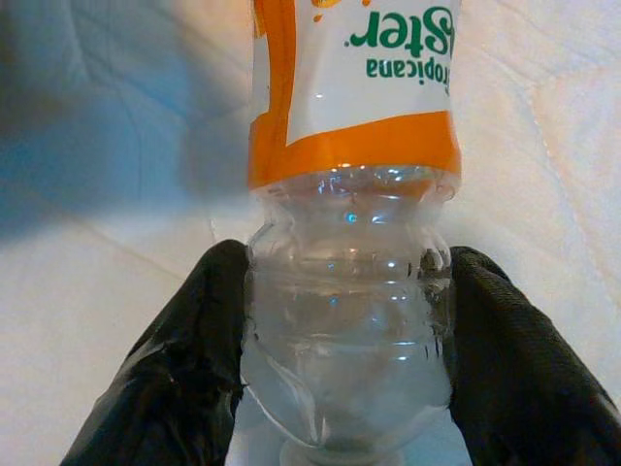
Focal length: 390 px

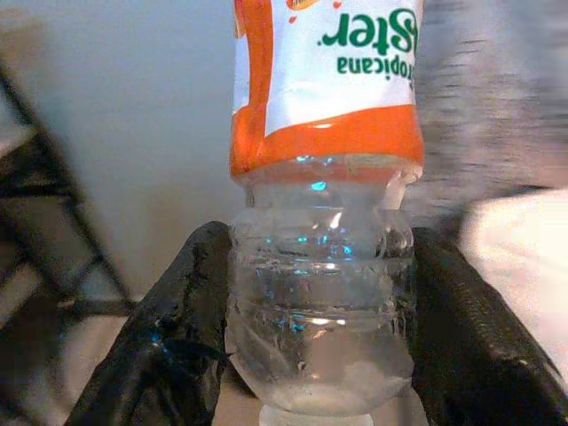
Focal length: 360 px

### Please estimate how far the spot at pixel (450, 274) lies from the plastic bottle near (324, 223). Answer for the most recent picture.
1 in.

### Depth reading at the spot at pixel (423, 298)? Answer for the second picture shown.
3 in.

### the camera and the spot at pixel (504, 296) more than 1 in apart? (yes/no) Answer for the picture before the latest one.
Yes.

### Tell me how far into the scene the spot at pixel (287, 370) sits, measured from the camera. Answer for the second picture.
3 in.

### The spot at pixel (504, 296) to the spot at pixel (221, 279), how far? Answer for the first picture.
2 in.

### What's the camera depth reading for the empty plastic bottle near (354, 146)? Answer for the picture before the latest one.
3 in.

